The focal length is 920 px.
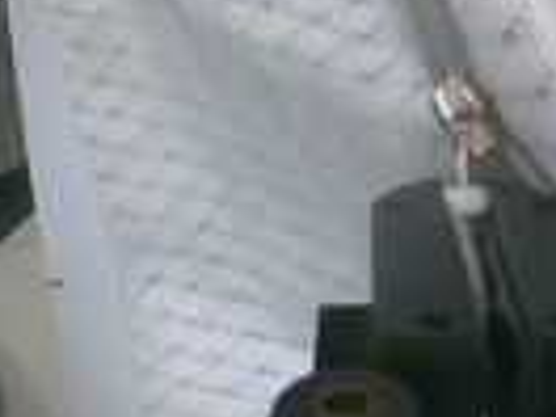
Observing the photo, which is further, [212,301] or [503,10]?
[212,301]

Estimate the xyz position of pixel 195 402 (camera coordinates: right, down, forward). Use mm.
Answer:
(-13, 32, 154)

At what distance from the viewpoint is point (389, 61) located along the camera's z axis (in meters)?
0.13

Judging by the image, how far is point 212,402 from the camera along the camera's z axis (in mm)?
153

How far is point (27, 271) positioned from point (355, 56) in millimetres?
220

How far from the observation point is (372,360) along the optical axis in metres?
0.08

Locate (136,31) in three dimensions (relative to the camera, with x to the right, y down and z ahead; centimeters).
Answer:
(-2.4, -3.1, 16.1)

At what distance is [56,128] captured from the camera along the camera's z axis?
0.591 feet

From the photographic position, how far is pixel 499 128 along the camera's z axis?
0.370 feet

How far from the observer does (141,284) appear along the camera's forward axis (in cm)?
16.5

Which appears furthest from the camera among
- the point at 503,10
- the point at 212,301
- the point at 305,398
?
the point at 212,301

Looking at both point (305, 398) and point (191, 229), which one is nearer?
point (305, 398)

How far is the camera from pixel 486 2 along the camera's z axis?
0.11 m

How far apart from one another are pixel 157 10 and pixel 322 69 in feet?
0.12

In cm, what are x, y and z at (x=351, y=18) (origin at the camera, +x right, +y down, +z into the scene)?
(1.1, -2.7, 13.2)

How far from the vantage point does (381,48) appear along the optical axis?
0.421ft

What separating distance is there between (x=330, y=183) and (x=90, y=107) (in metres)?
0.05

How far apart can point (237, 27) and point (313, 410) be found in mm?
84

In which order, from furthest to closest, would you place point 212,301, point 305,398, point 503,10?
point 212,301 > point 503,10 > point 305,398

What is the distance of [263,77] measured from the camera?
14.4cm

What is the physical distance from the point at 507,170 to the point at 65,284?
3.71 inches

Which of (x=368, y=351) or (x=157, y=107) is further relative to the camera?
(x=157, y=107)

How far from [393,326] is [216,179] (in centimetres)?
8.5
